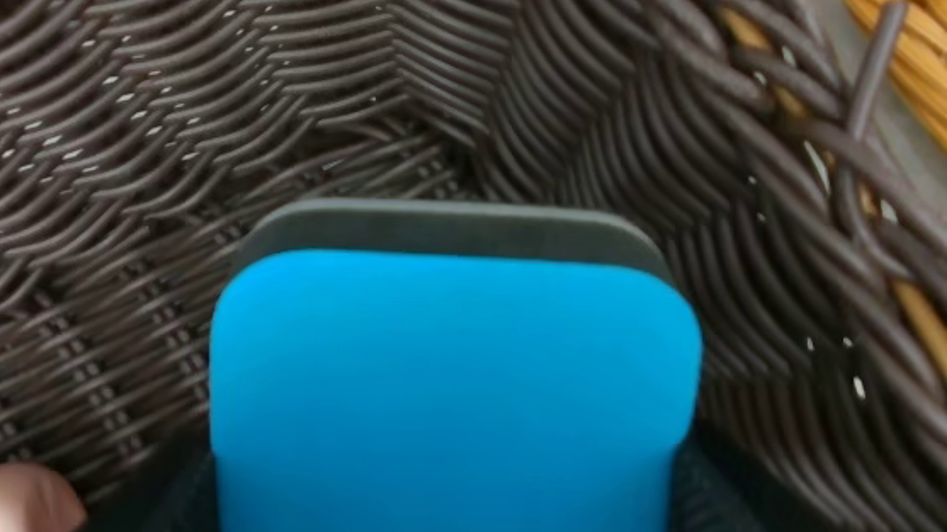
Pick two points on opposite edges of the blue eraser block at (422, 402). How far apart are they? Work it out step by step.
True size ≈ 4.4 cm
Opposite edges: (209, 402), (694, 402)
Apparent size = 694 − 209 = 485 px
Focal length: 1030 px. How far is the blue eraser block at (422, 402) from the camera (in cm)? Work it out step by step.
Depth = focal length × true size ÷ apparent size = 1030 × 4.4 ÷ 485 = 9.3 cm
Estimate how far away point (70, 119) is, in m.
0.18
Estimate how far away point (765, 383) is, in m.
0.15
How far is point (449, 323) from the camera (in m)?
0.09
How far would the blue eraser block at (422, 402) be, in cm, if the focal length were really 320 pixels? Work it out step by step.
Depth = focal length × true size ÷ apparent size = 320 × 4.4 ÷ 485 = 2.9 cm
